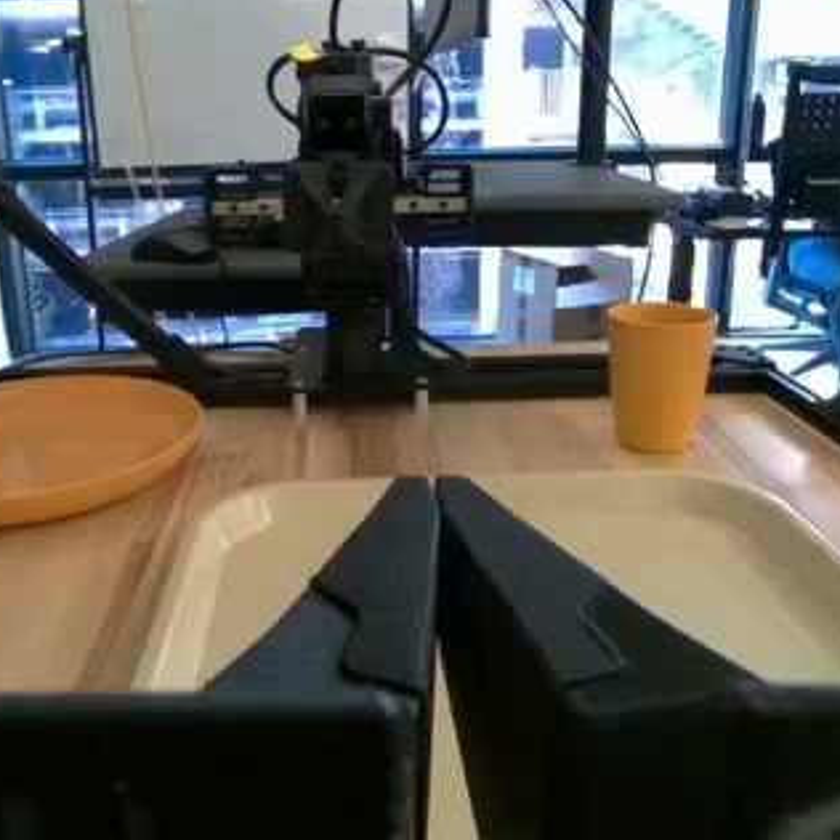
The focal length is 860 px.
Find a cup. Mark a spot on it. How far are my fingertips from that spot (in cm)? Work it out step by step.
Where the fingertips would meet: at (440, 513), depth ~ 10.9 cm
Cup: at (657, 330), depth ~ 62.4 cm
Ahead = object depth - fingertip depth = 62.4 - 10.9 = 51.5 cm
Right of the fingertips ~ 20.8 cm
Down from the fingertips ~ -4.4 cm
Straight-line distance = sqrt(ahead**2 + right**2 + down**2) = sqrt(51.5**2 + 20.8**2 + (-4.4)**2) = 55.7 cm
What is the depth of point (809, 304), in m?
3.219
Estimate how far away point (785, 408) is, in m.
0.747
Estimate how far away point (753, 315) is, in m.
3.544
